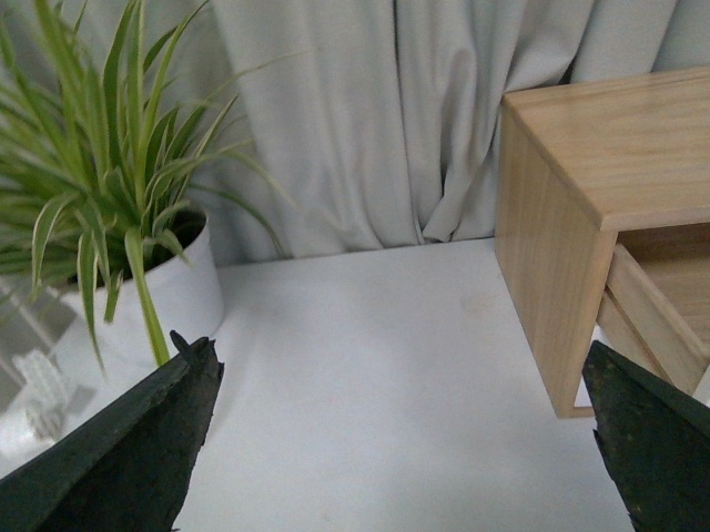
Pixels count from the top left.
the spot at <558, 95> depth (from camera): 45cm.
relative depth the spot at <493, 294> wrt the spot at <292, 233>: -9cm.
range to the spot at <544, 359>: 42cm.
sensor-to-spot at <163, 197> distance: 45cm.
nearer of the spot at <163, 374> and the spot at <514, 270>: The spot at <163, 374>.
